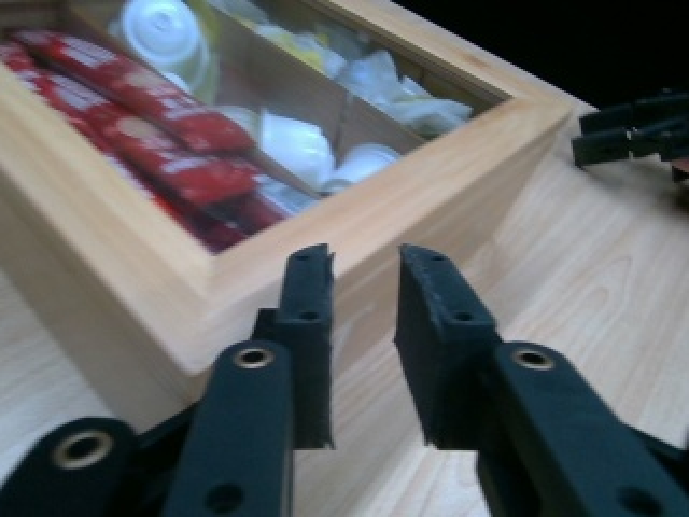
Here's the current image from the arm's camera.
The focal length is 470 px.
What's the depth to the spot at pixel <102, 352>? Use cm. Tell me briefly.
About 12.4 cm from the camera.
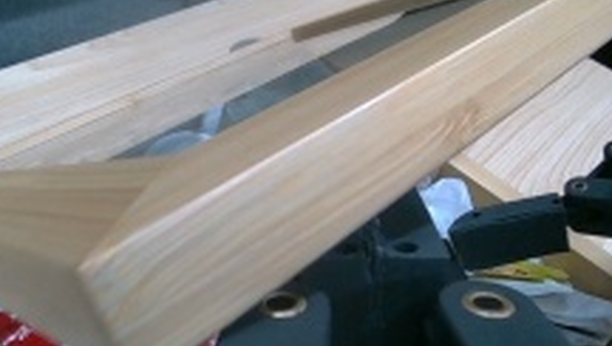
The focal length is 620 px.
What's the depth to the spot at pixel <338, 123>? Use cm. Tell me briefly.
About 7.7 cm from the camera.
